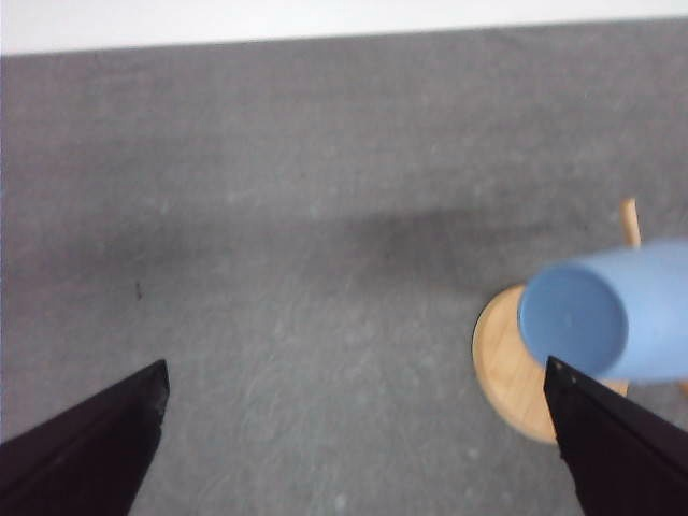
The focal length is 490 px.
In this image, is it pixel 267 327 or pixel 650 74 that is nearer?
pixel 267 327

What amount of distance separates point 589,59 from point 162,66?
525mm

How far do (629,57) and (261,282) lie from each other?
562 millimetres

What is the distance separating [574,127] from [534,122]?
50 mm

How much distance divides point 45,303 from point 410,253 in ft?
1.12

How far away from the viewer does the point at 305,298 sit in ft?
1.55

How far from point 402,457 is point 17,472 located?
396 millimetres

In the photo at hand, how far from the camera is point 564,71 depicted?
0.62 metres

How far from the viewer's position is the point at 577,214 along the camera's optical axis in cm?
54.6

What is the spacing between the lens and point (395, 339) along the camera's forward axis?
1.541 ft

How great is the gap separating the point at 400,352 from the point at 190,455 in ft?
0.67

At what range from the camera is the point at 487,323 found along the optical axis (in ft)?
1.56

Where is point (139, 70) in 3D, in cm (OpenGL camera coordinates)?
(-24.0, 20.5, -53.9)

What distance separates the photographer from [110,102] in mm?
519

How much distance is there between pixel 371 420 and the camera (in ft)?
1.44

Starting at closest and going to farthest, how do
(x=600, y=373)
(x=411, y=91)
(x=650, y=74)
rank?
1. (x=600, y=373)
2. (x=411, y=91)
3. (x=650, y=74)

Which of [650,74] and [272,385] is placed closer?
[272,385]

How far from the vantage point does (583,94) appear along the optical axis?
61.1cm

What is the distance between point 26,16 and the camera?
484mm

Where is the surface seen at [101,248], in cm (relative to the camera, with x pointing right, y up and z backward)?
(-24.1, 0.8, -46.2)

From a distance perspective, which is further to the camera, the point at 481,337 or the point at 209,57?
the point at 209,57

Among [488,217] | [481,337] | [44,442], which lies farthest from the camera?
[488,217]

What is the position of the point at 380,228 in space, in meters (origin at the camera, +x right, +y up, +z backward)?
(0.023, 0.030, -0.509)
